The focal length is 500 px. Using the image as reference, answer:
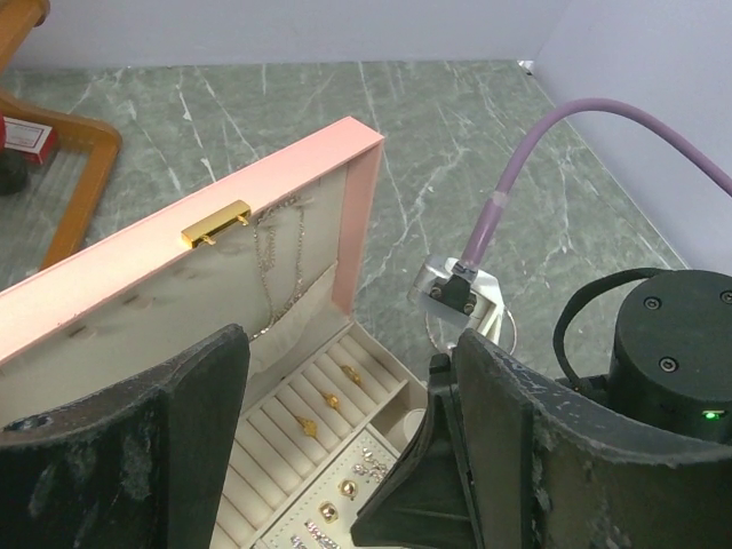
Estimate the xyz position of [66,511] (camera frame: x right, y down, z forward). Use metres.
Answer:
(-0.038, 0.030, 0.062)

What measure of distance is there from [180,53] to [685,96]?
708mm

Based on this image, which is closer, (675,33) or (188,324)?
(188,324)

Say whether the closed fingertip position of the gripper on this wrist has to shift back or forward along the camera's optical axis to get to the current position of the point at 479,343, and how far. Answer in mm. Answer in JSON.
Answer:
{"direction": "back", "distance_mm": 24}

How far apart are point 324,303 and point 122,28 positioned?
0.431m

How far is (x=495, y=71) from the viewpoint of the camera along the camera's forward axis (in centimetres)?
84.8

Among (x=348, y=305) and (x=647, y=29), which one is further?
(x=647, y=29)

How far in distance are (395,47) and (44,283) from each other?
2.280ft

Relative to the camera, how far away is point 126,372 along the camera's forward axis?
24.9cm

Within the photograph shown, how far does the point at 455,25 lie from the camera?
77.1cm

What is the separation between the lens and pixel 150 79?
0.596 meters

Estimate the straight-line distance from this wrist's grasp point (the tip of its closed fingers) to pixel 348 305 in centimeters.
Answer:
24.7

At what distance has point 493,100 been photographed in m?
0.796

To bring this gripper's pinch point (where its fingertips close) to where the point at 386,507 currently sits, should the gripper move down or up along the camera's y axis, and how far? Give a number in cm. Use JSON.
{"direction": "down", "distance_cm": 11.3}

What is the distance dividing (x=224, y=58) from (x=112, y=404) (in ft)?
2.146

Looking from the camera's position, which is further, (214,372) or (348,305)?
(348,305)

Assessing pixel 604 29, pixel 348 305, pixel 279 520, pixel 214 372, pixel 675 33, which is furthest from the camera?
pixel 604 29

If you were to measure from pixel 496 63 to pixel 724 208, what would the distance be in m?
0.431

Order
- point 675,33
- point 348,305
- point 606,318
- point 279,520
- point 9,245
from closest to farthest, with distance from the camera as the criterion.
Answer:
1. point 279,520
2. point 348,305
3. point 9,245
4. point 606,318
5. point 675,33

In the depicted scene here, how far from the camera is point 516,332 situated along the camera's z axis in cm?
54.7

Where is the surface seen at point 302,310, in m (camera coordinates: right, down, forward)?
(-0.044, 0.025, 0.348)

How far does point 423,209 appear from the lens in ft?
2.005

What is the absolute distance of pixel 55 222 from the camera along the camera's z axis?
1.494 ft

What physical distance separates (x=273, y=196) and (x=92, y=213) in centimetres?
31.3

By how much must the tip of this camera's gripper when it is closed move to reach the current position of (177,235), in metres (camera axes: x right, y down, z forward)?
(-0.074, -0.035, 0.057)

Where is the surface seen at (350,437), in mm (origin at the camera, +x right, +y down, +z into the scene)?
(-11, 116, 352)

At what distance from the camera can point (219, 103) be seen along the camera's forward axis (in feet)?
1.995
